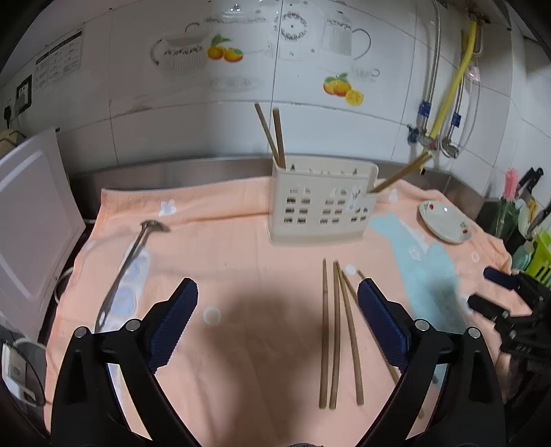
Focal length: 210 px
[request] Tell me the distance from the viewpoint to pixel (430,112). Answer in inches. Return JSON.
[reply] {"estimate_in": 16.1}
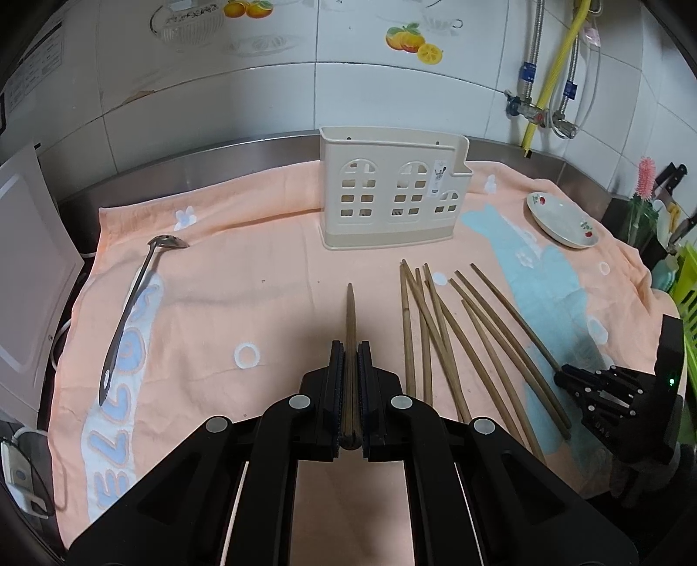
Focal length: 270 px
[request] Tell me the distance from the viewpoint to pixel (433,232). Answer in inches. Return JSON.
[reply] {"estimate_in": 14.0}
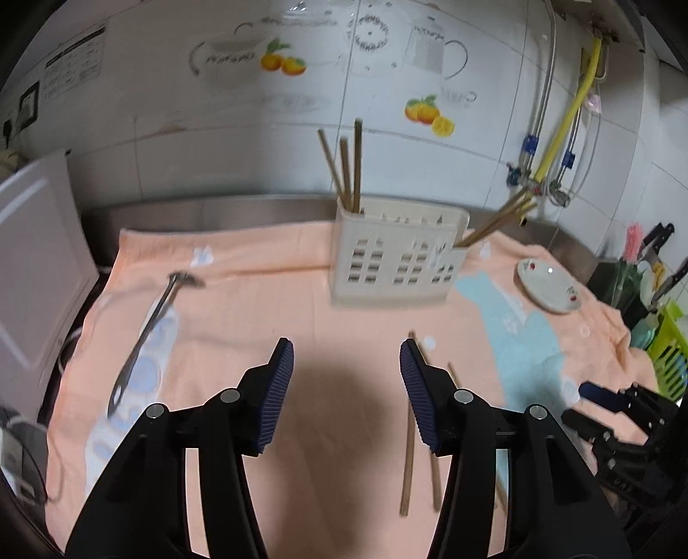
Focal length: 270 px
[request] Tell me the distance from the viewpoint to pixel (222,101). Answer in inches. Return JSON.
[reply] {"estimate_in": 11.2}
